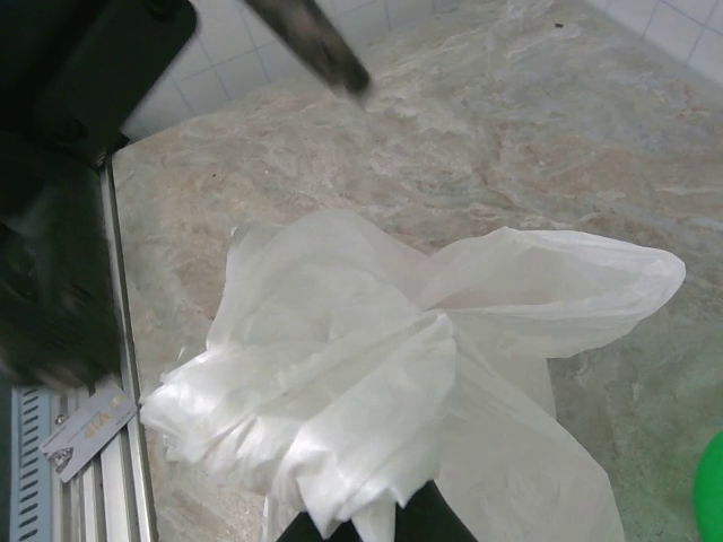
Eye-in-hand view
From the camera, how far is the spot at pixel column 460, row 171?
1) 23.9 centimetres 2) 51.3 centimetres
2
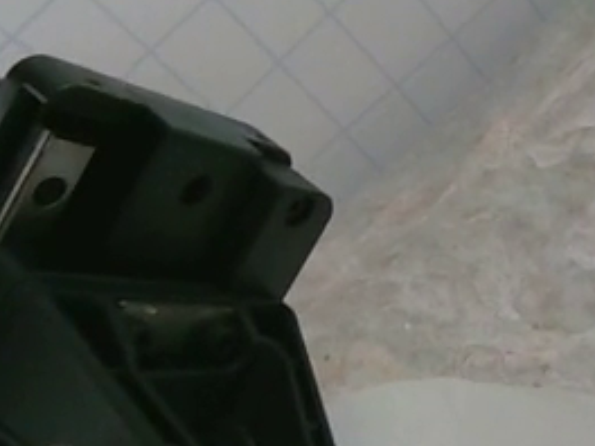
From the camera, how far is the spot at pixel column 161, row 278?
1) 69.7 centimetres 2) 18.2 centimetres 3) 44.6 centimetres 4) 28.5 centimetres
2
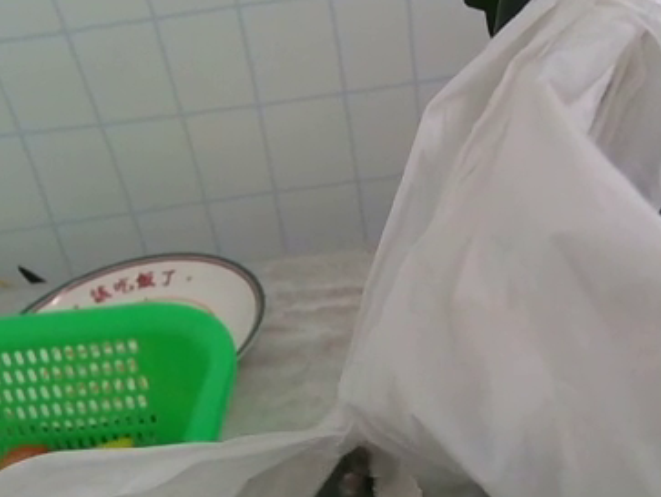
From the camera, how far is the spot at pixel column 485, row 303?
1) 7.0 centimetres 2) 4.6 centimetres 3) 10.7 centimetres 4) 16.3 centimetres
1
